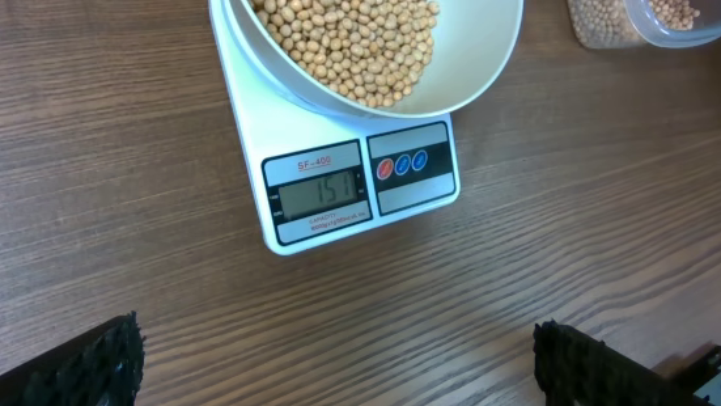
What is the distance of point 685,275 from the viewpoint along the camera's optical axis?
0.463 meters

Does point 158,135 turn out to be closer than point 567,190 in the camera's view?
Yes

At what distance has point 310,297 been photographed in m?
0.286

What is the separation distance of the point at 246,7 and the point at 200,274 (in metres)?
0.159

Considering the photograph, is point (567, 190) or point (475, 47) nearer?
point (475, 47)

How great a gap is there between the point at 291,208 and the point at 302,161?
0.030 meters

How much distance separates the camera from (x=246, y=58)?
244 mm

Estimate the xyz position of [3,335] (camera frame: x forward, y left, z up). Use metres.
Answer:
(0.215, 0.185, -0.069)

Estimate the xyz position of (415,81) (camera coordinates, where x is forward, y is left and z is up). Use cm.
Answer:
(26.3, -3.4, 7.5)

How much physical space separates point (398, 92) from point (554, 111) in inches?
8.03

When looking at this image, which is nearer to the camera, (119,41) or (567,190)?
(119,41)

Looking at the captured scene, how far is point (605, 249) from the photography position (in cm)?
41.0

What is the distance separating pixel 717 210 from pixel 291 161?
20.14 inches

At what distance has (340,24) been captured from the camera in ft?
0.776

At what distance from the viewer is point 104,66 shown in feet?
0.778

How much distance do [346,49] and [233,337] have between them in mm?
186

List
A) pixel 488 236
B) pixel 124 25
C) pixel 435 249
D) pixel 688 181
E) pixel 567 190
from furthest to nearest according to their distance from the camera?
1. pixel 688 181
2. pixel 567 190
3. pixel 488 236
4. pixel 435 249
5. pixel 124 25

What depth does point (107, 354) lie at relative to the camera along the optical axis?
80mm

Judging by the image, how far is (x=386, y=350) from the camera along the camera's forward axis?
309 millimetres

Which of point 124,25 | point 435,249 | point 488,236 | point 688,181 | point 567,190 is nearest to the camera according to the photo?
point 124,25

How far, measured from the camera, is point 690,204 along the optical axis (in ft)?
1.546

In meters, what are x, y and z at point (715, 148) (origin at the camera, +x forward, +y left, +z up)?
(0.497, -0.412, 0.063)

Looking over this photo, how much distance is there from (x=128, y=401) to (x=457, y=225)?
0.279 metres
